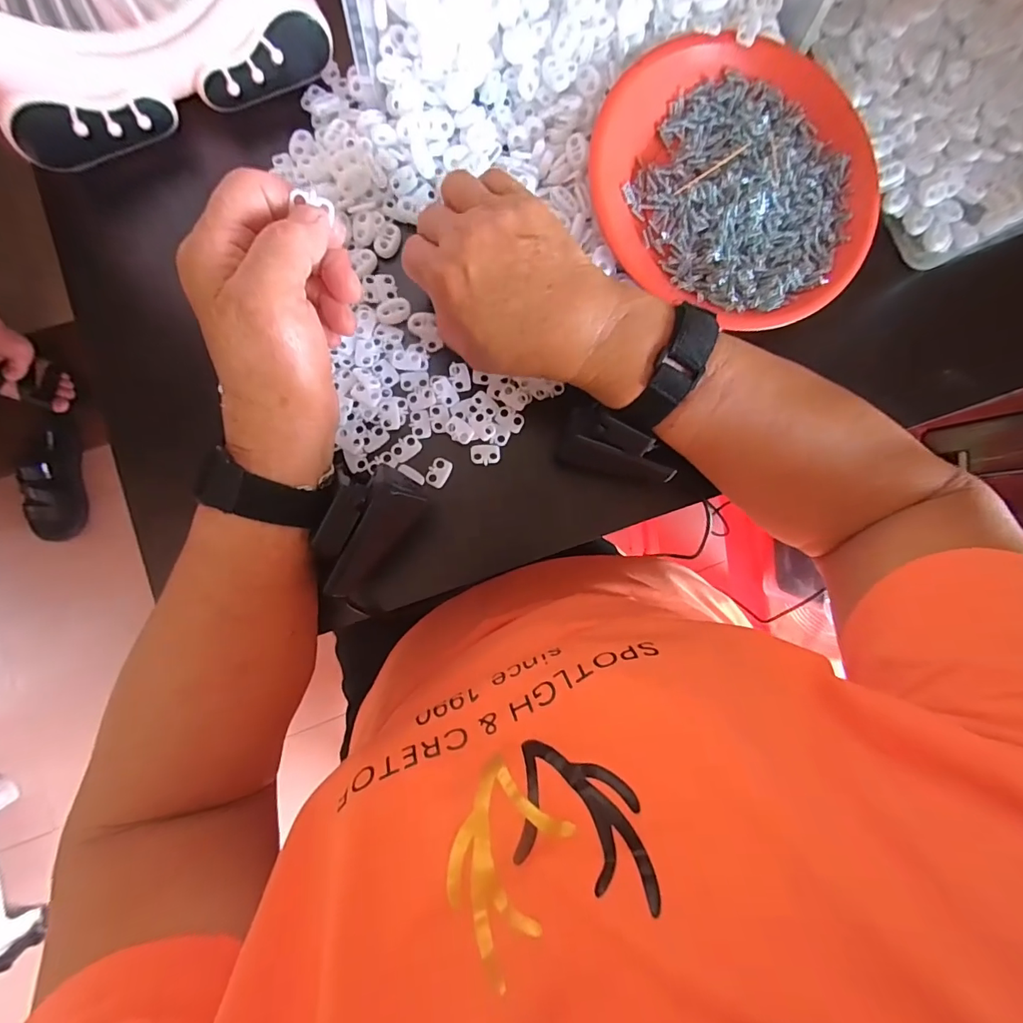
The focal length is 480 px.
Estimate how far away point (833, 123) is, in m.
0.31
